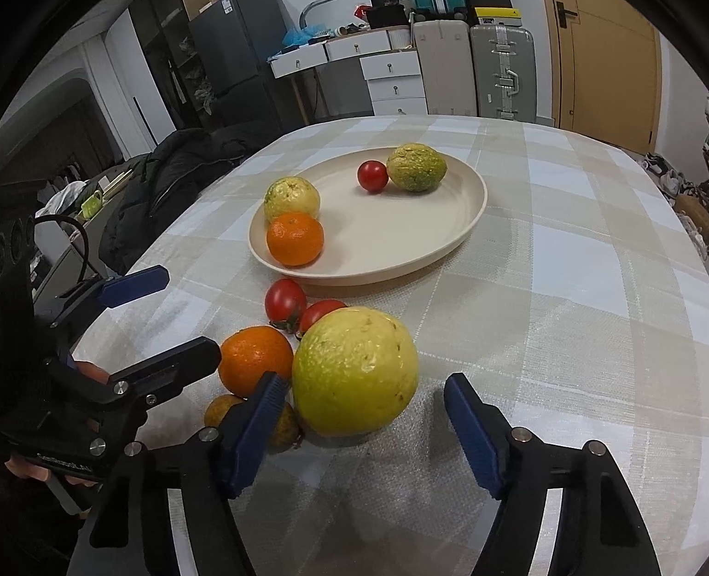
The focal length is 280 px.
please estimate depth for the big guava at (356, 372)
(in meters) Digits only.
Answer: 0.096
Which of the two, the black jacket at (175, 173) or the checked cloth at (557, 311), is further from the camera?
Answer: black jacket
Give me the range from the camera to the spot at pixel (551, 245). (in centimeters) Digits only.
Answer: 17.5
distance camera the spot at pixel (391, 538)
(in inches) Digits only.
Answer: 3.3
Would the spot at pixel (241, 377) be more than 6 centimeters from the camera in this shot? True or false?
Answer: True.
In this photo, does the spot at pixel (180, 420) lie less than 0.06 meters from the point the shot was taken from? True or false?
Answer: False.
